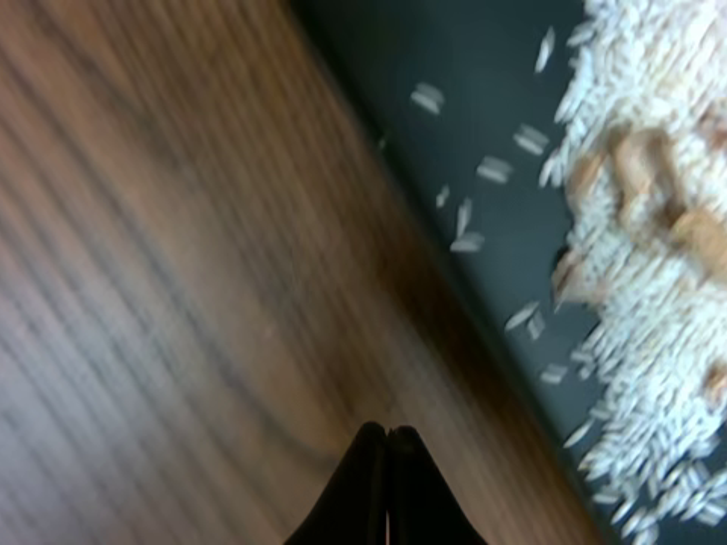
The spot at pixel (576, 283) has a depth from the camera of 4.4 inches.
The spot at pixel (426, 252) lies at roughly 4.3 inches from the camera.
The spot at pixel (194, 182) appears at a camera distance of 4.1 inches.
The image puts the spot at pixel (464, 79) at a depth of 4.1 inches.
